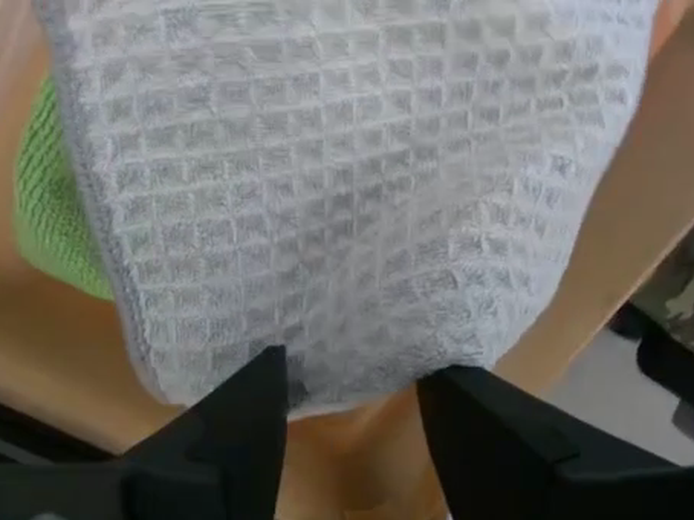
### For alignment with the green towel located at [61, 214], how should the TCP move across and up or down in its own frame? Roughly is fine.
left: 9 centimetres / up: 2 centimetres

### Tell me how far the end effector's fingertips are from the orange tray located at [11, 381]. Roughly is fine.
11 centimetres

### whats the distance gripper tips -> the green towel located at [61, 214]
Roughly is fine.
10 centimetres

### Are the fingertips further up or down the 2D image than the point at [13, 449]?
up

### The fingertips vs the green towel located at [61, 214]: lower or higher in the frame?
lower

